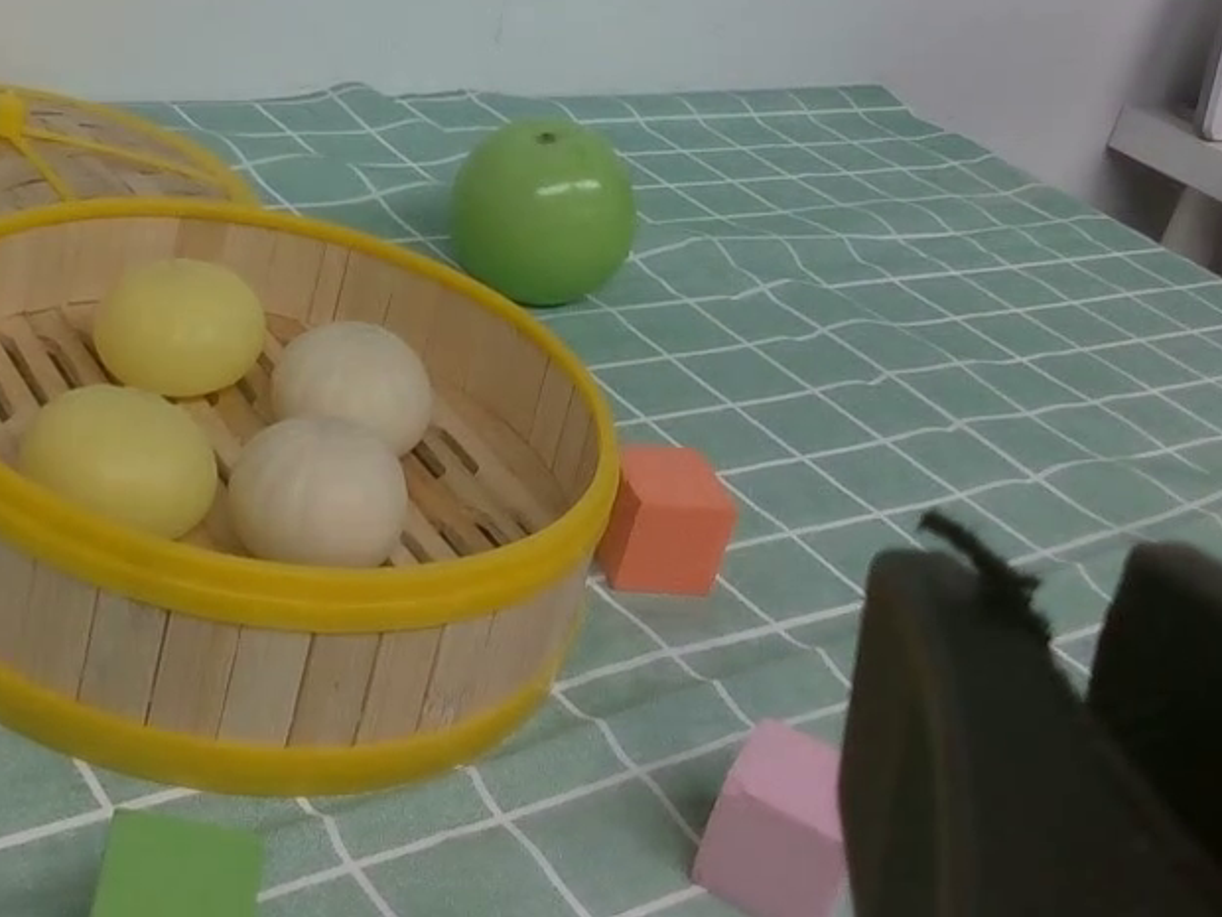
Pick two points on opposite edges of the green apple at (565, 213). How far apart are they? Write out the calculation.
True size ~ 7.6 cm
Endpoints: (452, 213), (635, 213)
Size in pixels = 635 - 452 = 183 px
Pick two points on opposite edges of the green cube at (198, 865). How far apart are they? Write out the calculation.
True size ~ 3.4 cm
Endpoints: (101, 865), (261, 865)
Size in pixels = 261 - 101 = 160 px
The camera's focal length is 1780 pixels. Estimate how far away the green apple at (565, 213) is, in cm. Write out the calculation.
Distance = focal length * true size / size in pixels = 1780 * 7.6 / 183 = 73.9 cm
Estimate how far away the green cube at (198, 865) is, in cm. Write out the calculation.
Distance = focal length * true size / size in pixels = 1780 * 3.4 / 160 = 37.8 cm
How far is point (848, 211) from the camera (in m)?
0.974
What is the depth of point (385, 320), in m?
0.620
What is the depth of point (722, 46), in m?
1.079
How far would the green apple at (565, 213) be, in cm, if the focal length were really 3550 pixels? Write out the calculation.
Distance = focal length * true size / size in pixels = 3550 * 7.6 / 183 = 147.4 cm
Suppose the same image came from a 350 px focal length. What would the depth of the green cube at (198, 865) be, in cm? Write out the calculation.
Distance = focal length * true size / size in pixels = 350 * 3.4 / 160 = 7.4 cm
